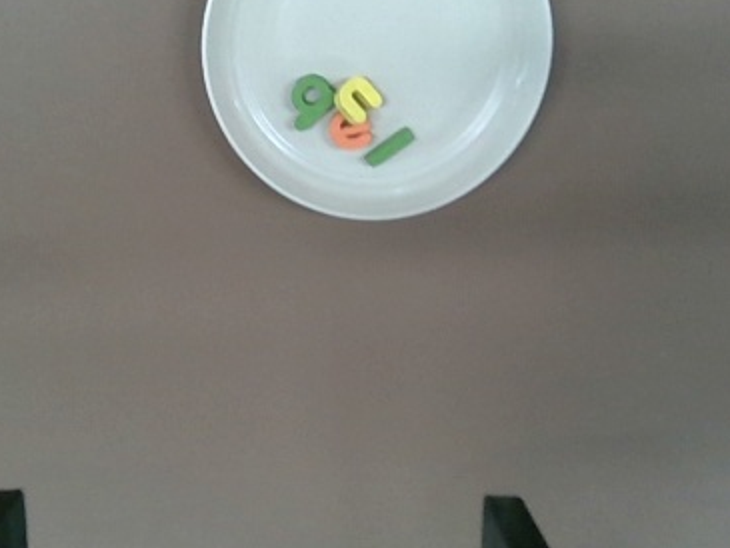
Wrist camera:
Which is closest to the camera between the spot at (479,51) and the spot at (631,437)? The spot at (479,51).
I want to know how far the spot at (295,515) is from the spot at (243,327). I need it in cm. Around 16.7 cm.
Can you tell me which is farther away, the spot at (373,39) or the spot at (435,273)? The spot at (435,273).
